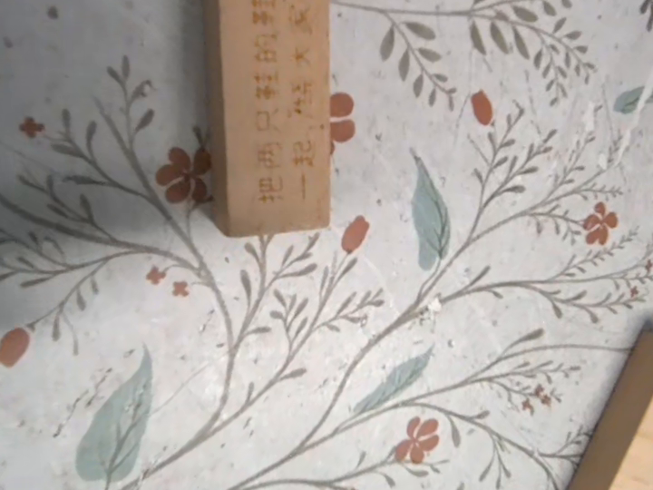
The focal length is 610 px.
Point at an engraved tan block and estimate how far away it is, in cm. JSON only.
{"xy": [269, 31], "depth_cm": 12.4}
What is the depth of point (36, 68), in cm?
11.9
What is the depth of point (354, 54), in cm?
14.7
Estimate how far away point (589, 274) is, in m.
0.200
